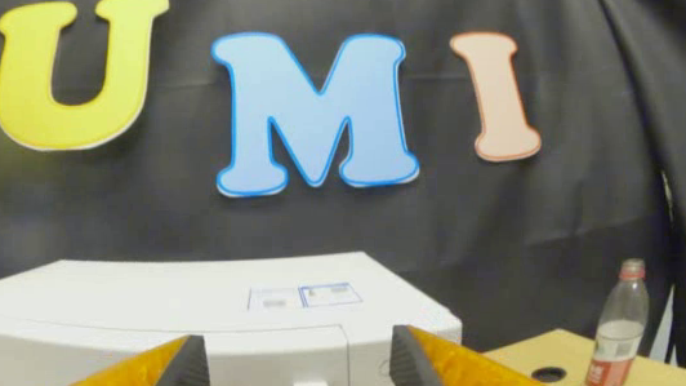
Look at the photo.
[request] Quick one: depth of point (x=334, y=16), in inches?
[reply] Maybe 29.0 inches.
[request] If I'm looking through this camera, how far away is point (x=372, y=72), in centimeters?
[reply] The depth is 73.4 centimeters.
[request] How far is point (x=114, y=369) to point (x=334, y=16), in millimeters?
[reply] Estimated: 778 millimeters.
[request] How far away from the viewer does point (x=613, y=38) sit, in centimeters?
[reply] 84.8 centimeters, roughly.
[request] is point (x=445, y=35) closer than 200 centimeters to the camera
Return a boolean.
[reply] true
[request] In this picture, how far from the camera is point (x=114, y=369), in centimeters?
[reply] The camera is 11.1 centimeters from point (x=114, y=369).
